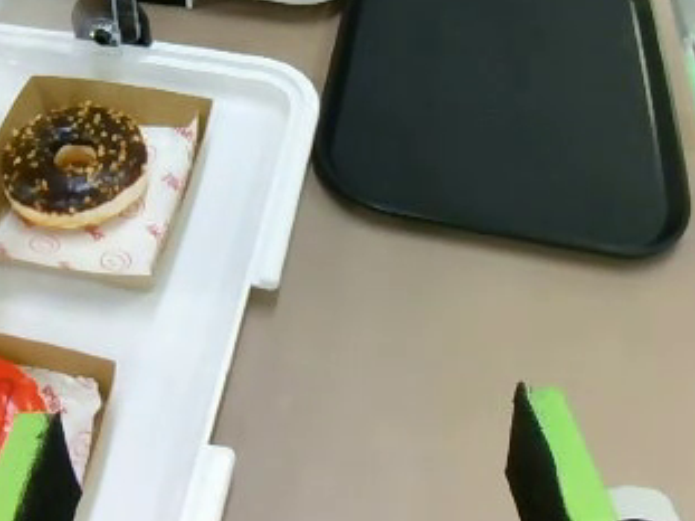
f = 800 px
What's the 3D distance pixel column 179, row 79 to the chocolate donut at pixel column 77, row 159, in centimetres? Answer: 10.9 cm
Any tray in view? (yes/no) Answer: Yes
